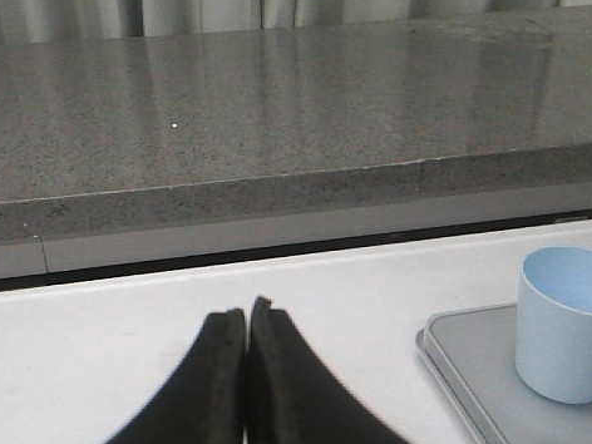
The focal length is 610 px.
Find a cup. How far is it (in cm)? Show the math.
Pixel: (577, 336)
Endpoints: (577, 404), (583, 248)
Size in pixels = √((583 − 577)² + (404 − 248)²) = 156 px
Actual size ≈ 10.2 cm
Distance = focal length × actual size ÷ size in pixels = 610 × 10.2 ÷ 156 = 39.9 cm
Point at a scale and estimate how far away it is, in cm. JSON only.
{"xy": [483, 400], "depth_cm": 41.2}
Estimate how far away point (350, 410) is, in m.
0.081
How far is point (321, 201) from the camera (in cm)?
60.6
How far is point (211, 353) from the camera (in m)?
0.101
